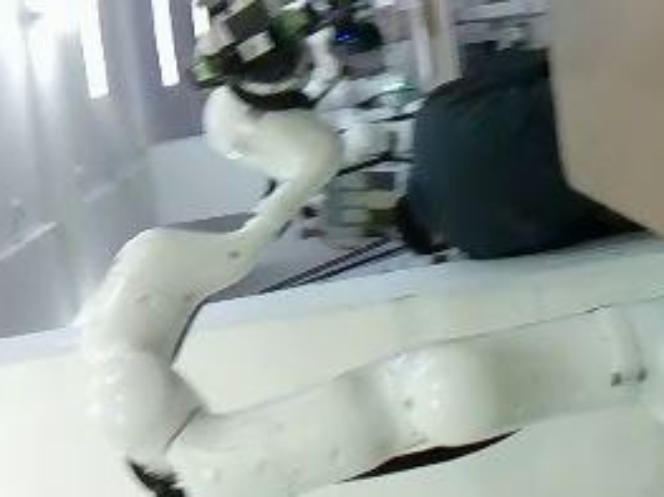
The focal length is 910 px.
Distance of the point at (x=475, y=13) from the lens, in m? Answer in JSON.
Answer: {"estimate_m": 4.837}
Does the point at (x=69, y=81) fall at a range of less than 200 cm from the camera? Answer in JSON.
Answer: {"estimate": false}
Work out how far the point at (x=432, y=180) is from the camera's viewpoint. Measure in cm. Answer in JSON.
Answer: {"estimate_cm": 224.6}
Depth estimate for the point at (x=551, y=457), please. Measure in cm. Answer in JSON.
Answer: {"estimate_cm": 198.5}
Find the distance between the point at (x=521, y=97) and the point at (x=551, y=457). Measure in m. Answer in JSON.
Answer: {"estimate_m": 0.872}
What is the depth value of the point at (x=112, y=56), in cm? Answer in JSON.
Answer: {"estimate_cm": 546.4}
